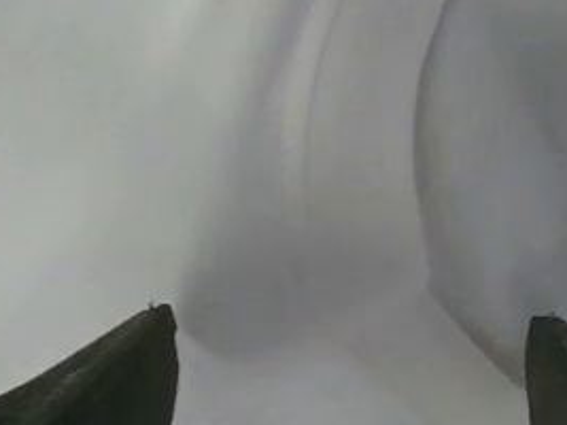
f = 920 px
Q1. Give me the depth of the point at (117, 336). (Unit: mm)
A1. around 132 millimeters

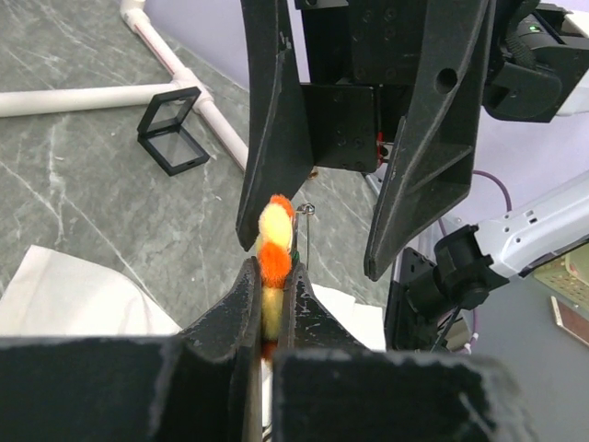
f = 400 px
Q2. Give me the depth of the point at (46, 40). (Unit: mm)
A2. around 540 millimeters

